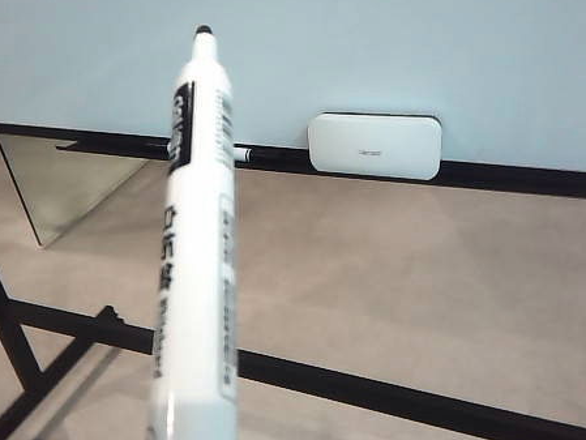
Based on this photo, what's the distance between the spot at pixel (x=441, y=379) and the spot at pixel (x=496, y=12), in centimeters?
Roughly 90.7 centimeters in a straight line.
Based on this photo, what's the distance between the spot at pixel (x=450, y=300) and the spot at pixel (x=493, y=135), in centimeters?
Roughly 95.3 centimeters in a straight line.
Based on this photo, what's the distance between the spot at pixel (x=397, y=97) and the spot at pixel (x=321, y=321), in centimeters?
Roughly 93.0 centimeters in a straight line.
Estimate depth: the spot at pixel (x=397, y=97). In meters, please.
Estimated at 0.582 meters.
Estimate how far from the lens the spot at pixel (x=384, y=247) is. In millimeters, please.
Close to 1674 millimeters.
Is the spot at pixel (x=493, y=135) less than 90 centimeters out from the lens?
Yes
